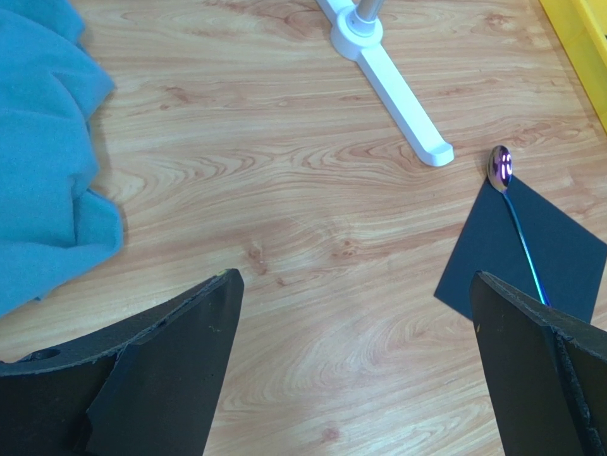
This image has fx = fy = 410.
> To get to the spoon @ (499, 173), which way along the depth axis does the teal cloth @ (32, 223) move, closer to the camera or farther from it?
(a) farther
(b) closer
a
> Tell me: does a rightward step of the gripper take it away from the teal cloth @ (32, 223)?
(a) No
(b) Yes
b
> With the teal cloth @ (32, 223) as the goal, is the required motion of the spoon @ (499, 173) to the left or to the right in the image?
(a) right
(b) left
b
